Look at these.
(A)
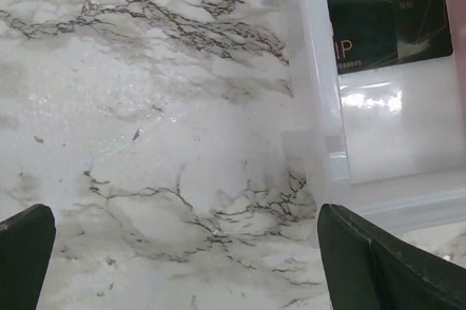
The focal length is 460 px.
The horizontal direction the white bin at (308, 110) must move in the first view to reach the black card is right.
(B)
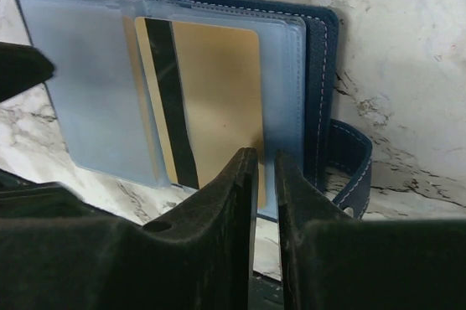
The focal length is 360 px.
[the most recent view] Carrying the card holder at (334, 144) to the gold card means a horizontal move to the left in the frame.
